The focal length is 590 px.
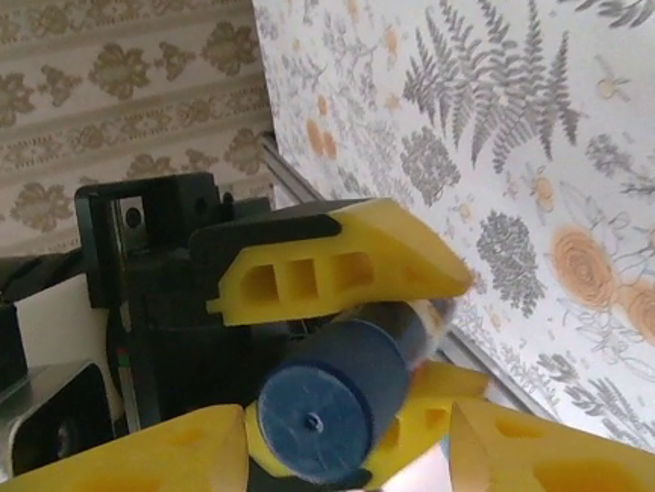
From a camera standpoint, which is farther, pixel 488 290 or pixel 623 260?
pixel 488 290

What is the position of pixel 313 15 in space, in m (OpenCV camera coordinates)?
(-0.012, -0.196, 0.493)

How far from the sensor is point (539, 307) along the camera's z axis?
0.325m

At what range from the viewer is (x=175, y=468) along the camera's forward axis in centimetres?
7.2

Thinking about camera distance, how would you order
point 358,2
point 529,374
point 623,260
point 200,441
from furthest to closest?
1. point 358,2
2. point 529,374
3. point 623,260
4. point 200,441

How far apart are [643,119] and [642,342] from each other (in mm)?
101

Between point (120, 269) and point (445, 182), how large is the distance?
0.253m

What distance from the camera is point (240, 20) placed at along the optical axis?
0.722 meters

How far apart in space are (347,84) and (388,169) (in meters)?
0.081

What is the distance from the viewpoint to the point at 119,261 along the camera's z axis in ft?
0.551

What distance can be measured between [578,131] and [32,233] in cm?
68.2

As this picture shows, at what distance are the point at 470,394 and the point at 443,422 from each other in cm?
1.0

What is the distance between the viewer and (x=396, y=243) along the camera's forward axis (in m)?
0.147

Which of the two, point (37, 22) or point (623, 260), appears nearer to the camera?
point (623, 260)

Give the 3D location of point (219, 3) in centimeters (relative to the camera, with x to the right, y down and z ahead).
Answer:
(-13.2, -29.5, 70.4)

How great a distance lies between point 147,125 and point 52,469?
71.4 cm

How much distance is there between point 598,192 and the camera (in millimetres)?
255

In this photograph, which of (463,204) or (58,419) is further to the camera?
(463,204)

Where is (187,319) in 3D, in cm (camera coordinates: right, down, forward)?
(-3.6, 1.9, 15.6)

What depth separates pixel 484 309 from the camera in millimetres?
383

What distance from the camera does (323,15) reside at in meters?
0.472

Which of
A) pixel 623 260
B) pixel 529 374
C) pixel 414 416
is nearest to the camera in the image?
pixel 414 416

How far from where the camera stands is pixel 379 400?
0.382 feet
